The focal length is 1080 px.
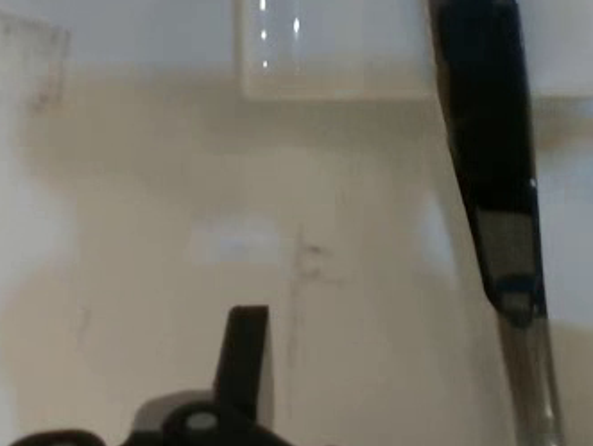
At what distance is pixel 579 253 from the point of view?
223 millimetres

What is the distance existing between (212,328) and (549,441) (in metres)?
0.07

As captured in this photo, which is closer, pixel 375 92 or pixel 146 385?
pixel 375 92

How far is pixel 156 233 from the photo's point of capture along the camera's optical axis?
23.6 cm

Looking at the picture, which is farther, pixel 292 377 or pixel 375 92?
pixel 292 377

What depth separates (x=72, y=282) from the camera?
241 millimetres

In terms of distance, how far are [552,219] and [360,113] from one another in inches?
1.77

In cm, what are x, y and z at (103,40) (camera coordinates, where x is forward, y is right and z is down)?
(23.2, -4.2, -3.9)

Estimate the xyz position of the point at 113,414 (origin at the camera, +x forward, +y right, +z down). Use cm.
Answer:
(24.4, -4.0, 4.2)

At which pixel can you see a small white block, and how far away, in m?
(325, 17), 0.212 m

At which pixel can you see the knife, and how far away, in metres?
(484, 56), 0.203 metres

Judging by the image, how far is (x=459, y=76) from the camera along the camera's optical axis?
0.670 ft

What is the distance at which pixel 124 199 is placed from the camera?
0.775ft

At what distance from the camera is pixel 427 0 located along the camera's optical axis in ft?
0.68

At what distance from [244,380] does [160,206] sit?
0.314ft

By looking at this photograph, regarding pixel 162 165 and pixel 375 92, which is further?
pixel 162 165

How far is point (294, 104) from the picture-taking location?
0.747 ft

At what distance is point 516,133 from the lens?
206 millimetres
